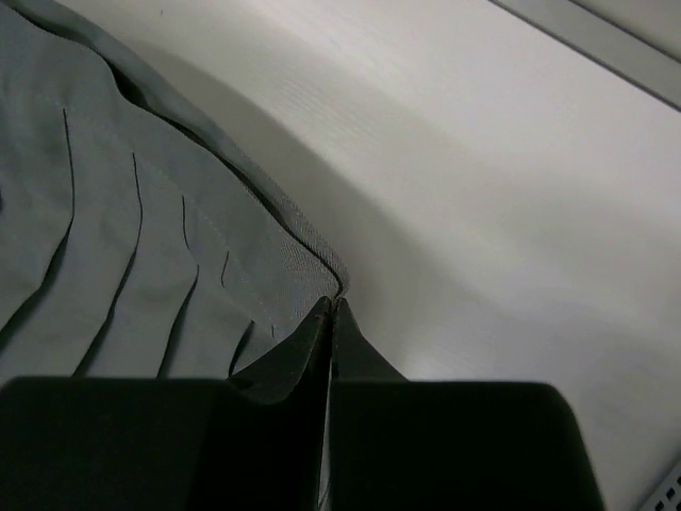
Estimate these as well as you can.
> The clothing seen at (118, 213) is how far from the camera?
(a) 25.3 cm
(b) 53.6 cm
(a)
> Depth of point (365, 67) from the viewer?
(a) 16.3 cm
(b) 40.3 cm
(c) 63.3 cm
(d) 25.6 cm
(d)
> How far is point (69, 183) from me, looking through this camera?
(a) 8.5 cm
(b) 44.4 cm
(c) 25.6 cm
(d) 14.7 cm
(c)
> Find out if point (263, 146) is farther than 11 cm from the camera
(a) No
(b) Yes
(b)
